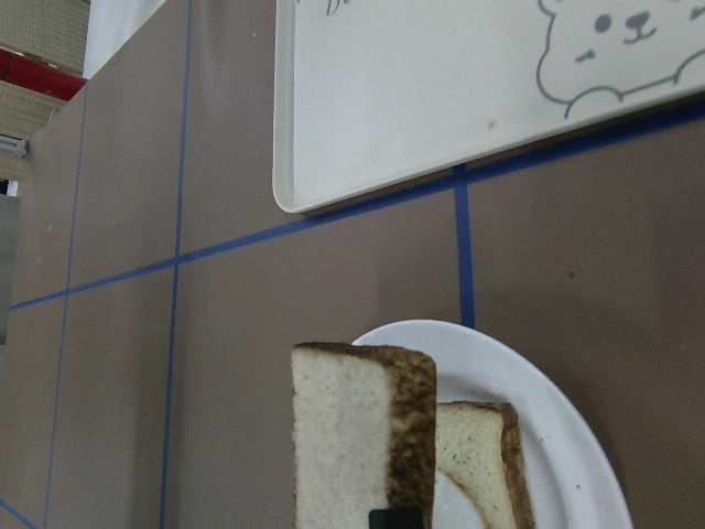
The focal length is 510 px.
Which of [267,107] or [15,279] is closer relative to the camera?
[267,107]

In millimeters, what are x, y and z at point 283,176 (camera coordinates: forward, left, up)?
(471, 65, 80)

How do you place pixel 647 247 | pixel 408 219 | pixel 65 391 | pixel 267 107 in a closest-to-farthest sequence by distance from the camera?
pixel 647 247 → pixel 408 219 → pixel 267 107 → pixel 65 391

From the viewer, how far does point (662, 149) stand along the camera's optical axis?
0.851 feet

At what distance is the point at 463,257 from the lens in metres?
0.334

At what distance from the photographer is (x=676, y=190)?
0.830 feet

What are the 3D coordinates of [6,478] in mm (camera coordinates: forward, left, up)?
(1014, 697, -433)

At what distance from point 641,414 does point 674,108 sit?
6.10 inches

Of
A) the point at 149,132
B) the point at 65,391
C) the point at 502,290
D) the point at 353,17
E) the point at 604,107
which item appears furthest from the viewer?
the point at 65,391

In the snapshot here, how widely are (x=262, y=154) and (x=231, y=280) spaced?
13.2 centimetres

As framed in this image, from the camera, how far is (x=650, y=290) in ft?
0.837

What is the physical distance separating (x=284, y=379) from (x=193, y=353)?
163 millimetres

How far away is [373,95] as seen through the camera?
16.19 inches

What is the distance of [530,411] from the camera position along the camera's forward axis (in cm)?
26.0

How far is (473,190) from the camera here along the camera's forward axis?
335 millimetres

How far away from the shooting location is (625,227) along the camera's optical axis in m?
0.267

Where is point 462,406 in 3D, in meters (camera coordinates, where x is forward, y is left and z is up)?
(0.280, -0.059, -0.079)

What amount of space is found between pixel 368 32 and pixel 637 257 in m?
0.285

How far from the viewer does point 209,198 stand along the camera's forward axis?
579mm

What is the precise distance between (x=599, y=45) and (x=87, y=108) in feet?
3.044

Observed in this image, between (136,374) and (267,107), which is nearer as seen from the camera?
(267,107)

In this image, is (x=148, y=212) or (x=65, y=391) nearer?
(x=148, y=212)

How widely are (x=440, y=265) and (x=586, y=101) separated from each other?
131 mm
